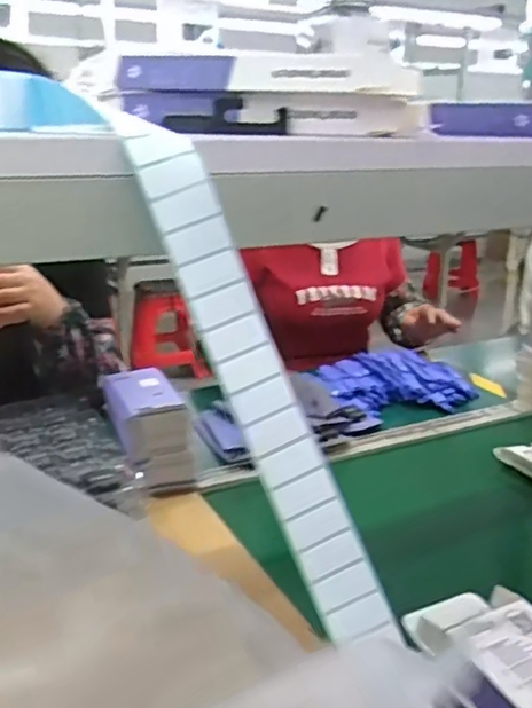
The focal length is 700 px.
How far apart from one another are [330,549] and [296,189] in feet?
3.93

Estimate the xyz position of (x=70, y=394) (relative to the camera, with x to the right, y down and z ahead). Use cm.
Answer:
(-28.9, 6.0, 103.3)

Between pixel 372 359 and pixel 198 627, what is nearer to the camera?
pixel 198 627

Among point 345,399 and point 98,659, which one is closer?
point 98,659

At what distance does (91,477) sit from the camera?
74.7 cm

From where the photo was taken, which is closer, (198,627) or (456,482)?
(198,627)

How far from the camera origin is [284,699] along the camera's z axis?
0.31 m

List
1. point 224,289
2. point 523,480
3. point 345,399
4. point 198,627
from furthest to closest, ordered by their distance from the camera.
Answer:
point 345,399 → point 523,480 → point 224,289 → point 198,627

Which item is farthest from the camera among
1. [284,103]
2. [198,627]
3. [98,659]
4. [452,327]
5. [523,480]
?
[452,327]

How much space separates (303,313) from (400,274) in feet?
0.91

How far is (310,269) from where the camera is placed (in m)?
1.42

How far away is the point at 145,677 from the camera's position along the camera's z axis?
0.28 metres

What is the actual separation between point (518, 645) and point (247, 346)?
0.878ft

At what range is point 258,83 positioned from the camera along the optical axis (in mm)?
443

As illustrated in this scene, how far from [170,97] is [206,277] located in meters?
0.19

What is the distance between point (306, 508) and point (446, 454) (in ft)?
2.39

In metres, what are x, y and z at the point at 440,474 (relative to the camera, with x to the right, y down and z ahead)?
(0.262, 0.181, 1.050)

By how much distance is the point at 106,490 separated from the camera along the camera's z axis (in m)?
0.73

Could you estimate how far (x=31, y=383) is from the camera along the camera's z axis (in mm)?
1036

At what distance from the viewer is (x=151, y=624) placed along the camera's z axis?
289 millimetres

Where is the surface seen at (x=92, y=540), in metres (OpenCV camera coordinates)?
(-0.068, 0.073, 0.272)

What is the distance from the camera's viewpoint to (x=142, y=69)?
477 mm

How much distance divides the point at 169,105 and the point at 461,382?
885mm
